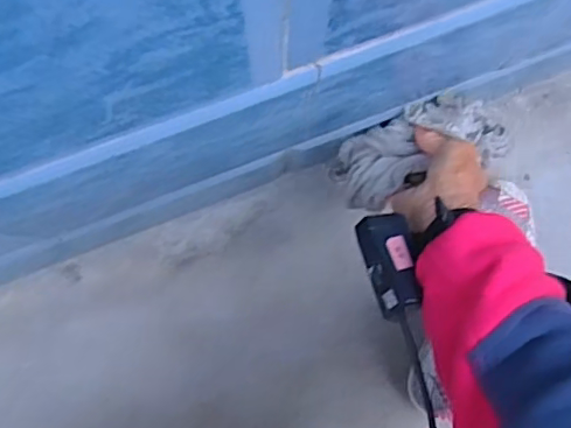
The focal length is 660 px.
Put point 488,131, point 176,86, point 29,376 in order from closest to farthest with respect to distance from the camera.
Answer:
point 176,86 < point 488,131 < point 29,376

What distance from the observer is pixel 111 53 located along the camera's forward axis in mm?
212

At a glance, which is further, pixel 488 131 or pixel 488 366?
pixel 488 131

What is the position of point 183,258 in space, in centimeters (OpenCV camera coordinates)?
(-10.0, 4.4, 66.0)

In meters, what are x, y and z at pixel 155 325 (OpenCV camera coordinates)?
(-0.127, 0.111, 0.657)

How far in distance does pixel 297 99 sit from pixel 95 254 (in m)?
0.366

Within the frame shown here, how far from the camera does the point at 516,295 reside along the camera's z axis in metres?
0.364

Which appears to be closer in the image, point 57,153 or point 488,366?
point 57,153

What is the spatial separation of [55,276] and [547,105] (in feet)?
1.725

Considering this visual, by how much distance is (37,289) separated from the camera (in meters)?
0.655

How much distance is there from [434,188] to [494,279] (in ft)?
0.377

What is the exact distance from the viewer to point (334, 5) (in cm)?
25.1

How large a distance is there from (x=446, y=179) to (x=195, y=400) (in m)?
0.350

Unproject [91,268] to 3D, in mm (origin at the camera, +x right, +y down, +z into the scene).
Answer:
(-189, 54, 657)

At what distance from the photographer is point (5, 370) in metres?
0.654

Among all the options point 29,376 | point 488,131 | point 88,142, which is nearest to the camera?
point 88,142

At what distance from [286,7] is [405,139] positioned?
12.30 inches

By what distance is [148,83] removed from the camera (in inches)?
9.96

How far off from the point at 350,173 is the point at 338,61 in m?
0.244

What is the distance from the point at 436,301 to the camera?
0.390 m

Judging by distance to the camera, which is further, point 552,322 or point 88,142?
point 552,322

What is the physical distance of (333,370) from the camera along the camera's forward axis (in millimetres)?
656

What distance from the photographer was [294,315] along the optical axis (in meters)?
0.663
